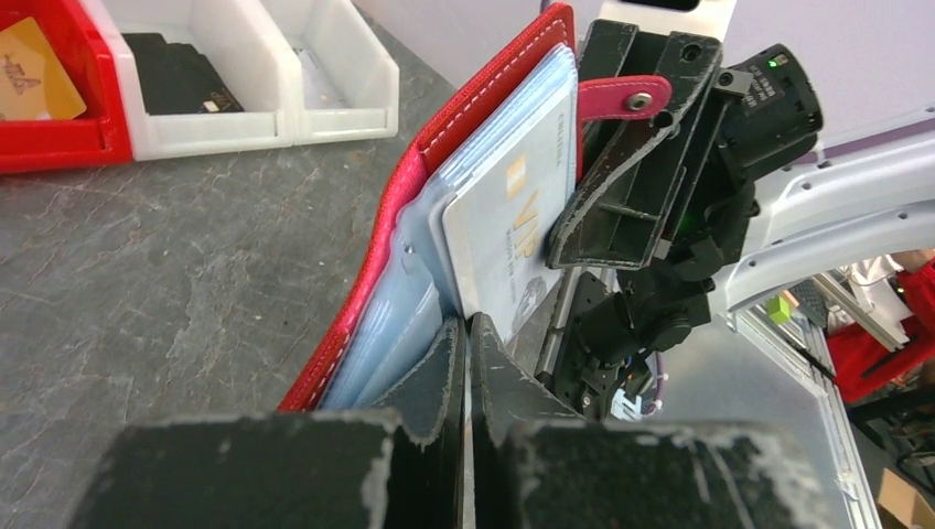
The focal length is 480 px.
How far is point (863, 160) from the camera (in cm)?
31.8
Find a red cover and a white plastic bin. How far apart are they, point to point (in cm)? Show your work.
Red cover: pixel (479, 98), depth ≈ 11.3 cm
White plastic bin: pixel (225, 27), depth ≈ 40.6 cm
Gap across the image ≈ 27.2 cm
Depth gap = 40.6 - 11.3 = 29.3 cm
Straight-line distance = √(gap across the image² + depth gap²) = √(27.2² + 29.3²) = 40.0 cm
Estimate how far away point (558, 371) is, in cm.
46.6
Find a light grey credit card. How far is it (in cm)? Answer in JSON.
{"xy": [504, 208], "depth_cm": 12.8}
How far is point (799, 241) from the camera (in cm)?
38.3
